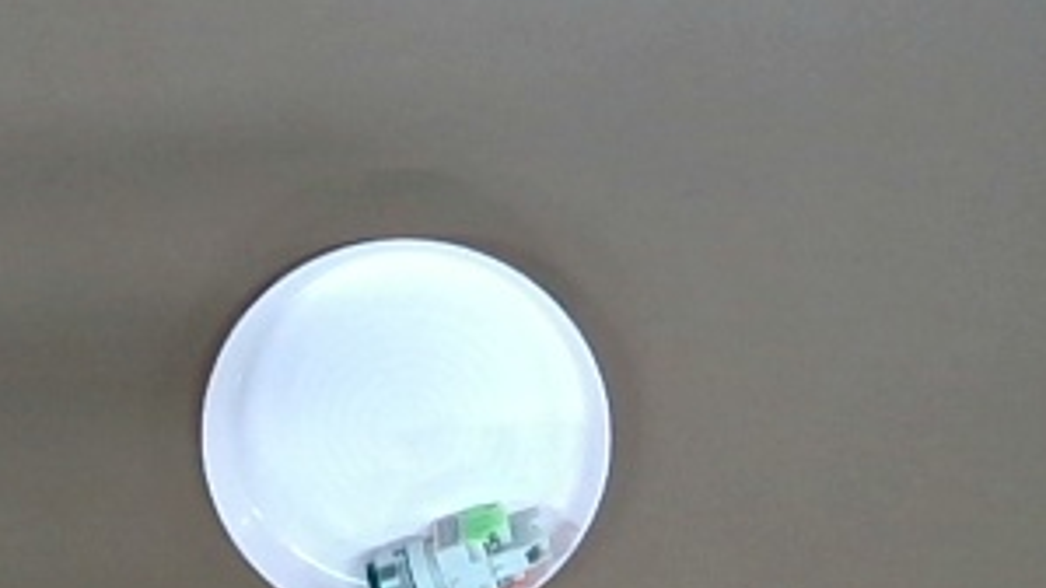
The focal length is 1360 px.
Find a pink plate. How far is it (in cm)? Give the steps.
Pixel: (344, 397)
Edges: (201, 437), (610, 437)
Apparent size = 610 − 201 = 409 px
Real size ≈ 18.6 cm
Depth = focal length × real size / apparent size = 1360 × 18.6 / 409 = 61.8 cm
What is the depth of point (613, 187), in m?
0.611
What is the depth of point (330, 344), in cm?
61.7
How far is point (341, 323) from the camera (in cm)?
61.6
